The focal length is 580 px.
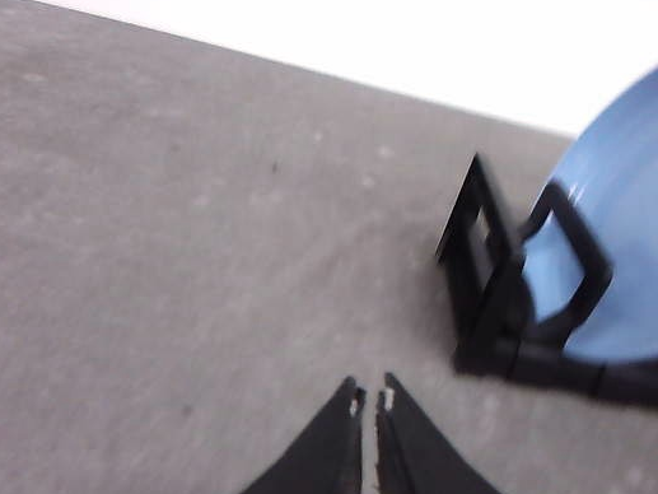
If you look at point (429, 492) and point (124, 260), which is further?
point (124, 260)

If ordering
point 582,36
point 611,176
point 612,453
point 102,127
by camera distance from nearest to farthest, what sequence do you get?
point 612,453 < point 611,176 < point 102,127 < point 582,36

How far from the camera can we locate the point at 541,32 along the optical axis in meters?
0.672

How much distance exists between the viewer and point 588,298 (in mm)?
294

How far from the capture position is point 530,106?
72.2 centimetres

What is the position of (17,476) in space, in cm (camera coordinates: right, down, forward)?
(-11.0, 8.2, 21.3)

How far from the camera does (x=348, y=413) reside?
0.348ft

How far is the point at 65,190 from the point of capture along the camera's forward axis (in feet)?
1.213

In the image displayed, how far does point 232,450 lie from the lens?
238mm

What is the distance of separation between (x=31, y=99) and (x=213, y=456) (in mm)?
353

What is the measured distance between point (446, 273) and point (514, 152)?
0.282 meters

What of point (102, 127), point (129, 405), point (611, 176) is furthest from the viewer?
point (102, 127)

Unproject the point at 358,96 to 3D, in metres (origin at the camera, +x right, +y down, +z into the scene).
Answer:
(0.033, -0.169, 0.648)

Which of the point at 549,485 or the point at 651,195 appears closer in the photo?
the point at 549,485

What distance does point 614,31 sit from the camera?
2.179ft

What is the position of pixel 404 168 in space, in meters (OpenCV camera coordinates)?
(0.067, -0.070, 0.512)

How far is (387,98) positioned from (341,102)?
7.1 cm

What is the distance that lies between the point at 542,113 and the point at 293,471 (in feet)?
2.382

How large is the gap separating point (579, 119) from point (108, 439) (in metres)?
0.681

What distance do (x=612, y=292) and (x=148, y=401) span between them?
0.258m

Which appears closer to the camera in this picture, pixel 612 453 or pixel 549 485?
pixel 549 485

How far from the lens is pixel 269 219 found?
392 mm

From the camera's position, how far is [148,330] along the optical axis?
0.936 feet
